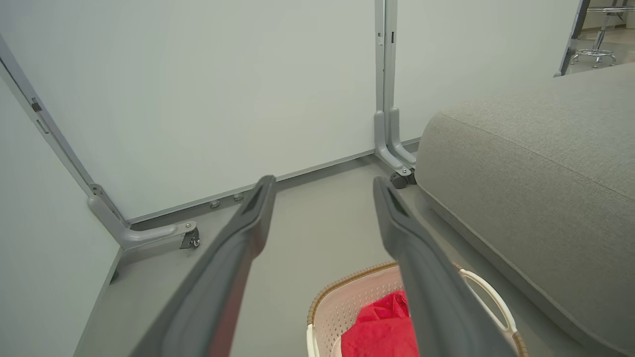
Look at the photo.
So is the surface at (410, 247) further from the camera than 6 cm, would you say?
Yes.
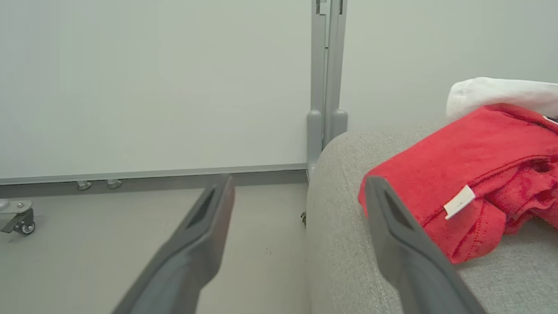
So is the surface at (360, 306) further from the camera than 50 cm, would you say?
No.
